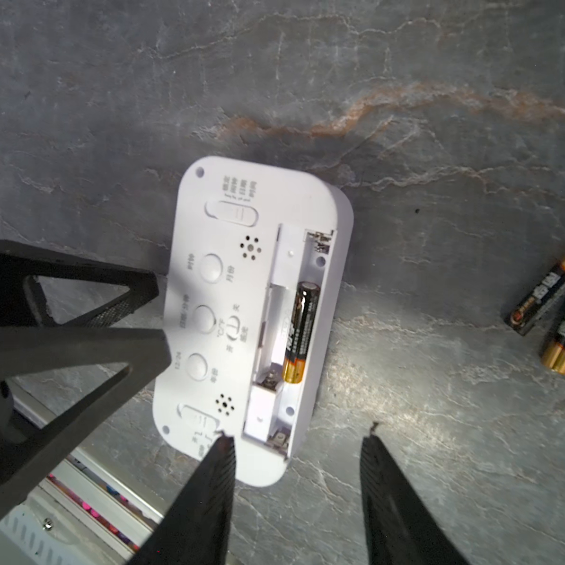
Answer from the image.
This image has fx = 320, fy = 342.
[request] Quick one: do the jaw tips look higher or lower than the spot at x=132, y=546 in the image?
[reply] Higher.
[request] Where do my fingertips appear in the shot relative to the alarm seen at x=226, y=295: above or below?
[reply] Below.
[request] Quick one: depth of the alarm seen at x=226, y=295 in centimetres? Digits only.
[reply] 14.3
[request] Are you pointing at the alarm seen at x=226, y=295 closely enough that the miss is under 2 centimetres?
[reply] No.
